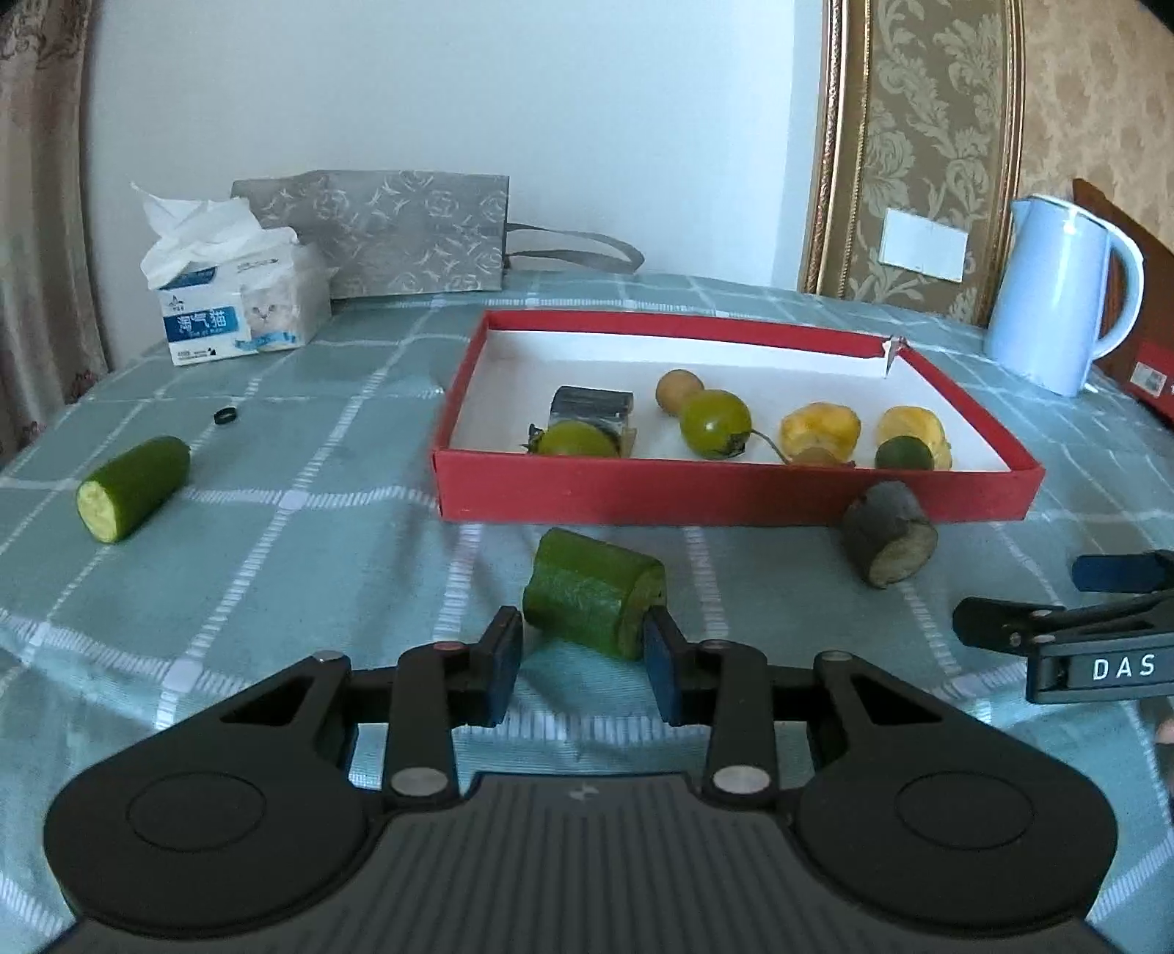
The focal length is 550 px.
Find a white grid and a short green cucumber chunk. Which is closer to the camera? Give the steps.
White grid: at (294, 588), depth ≈ 18.5 cm
Short green cucumber chunk: at (591, 602), depth ≈ 14.7 cm
Depths: 14.7 < 18.5
Closer: short green cucumber chunk
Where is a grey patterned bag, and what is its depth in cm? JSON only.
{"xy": [397, 228], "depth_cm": 47.0}
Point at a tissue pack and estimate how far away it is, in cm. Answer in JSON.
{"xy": [235, 294], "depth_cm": 35.0}
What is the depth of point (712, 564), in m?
0.211
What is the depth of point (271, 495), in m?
0.231
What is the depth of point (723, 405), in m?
0.256
